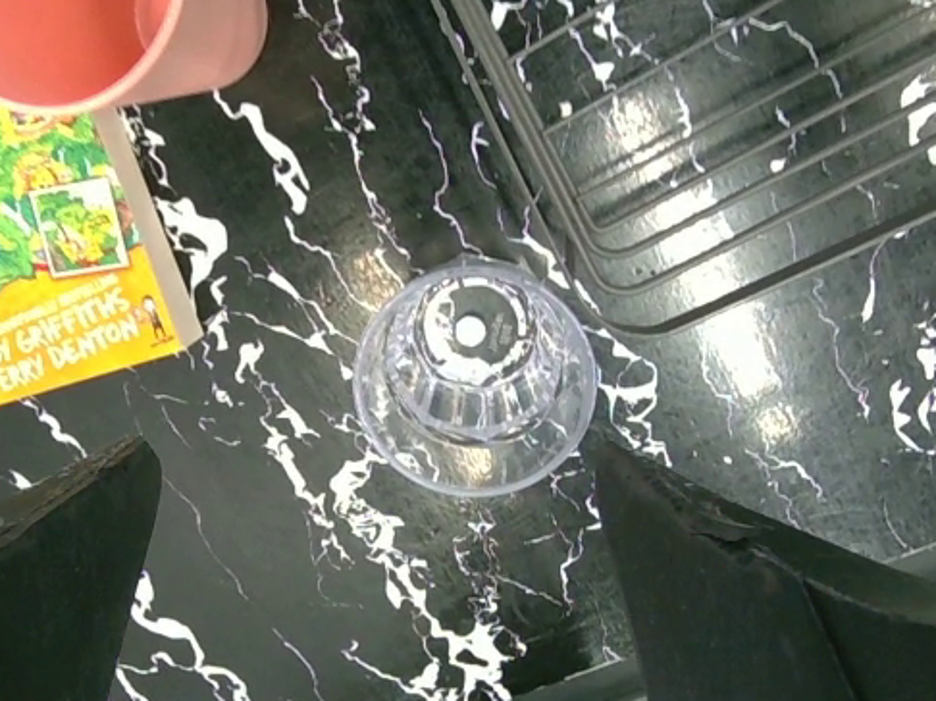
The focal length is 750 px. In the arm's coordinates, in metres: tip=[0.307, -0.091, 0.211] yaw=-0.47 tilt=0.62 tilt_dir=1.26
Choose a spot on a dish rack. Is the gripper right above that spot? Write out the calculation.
Dish rack: at (736, 87)
Going straight down, the gripper lands at: (435, 287)
Offset right in the image ≈ 0.121 m
Offset up in the image ≈ 0.086 m
Image right, in the arm's axes = (cos(yaw), sin(yaw)) = (cos(-0.47), sin(-0.47)) = (0.892, -0.453)
Image up, in the arm's axes = (-sin(yaw), cos(yaw)) = (0.453, 0.892)
Move = offset right × image right + offset up × image up = 0.121 × (0.892, -0.453) + 0.086 × (0.453, 0.892) = (0.147, 0.022) m
Goal = tip + move = (0.307, -0.091) + (0.147, 0.022) = (0.454, -0.069) m
Length of the move = √(0.147² + 0.022²) = 0.149 m
Lined up (within 0.02 m)? 0.149 ≥ 0.02, so no
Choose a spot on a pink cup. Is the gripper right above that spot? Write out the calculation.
Pink cup: at (68, 0)
Going straight down, the gripper lands at: (435, 287)
Offset right in the image ≈ -0.137 m
Offset up in the image ≈ 0.113 m
Image right, in the arm's axes = (cos(yaw), sin(yaw)) = (cos(-0.47), sin(-0.47)) = (0.892, -0.453)
Image up, in the arm's axes = (-sin(yaw), cos(yaw)) = (0.453, 0.892)
Move = offset right × image right + offset up × image up = -0.137 × (0.892, -0.453) + 0.113 × (0.453, 0.892) = (-0.071, 0.163) m
Goal = tip + move = (0.307, -0.091) + (-0.071, 0.163) = (0.236, 0.072) m
Length of the move = √((-0.071)² + 0.163²) = 0.178 m
Lined up (within 0.02 m)? 0.178 ≥ 0.02, so no
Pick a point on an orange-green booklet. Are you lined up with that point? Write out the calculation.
Orange-green booklet: at (12, 224)
Going straight down, the gripper lands at: (435, 287)
Offset right in the image ≈ -0.188 m
Offset up in the image ≈ 0.028 m
Image right, in the arm's axes = (cos(yaw), sin(yaw)) = (cos(-0.47), sin(-0.47)) = (0.892, -0.453)
Image up, in the arm's axes = (-sin(yaw), cos(yaw)) = (0.453, 0.892)
Move = offset right × image right + offset up × image up = -0.188 × (0.892, -0.453) + 0.028 × (0.453, 0.892) = (-0.155, 0.110) m
Goal = tip + move = (0.307, -0.091) + (-0.155, 0.110) = (0.152, 0.019) m
Length of the move = √((-0.155)² + 0.110²) = 0.190 m
Lined up (within 0.02 m)? 0.190 ≥ 0.02, so no
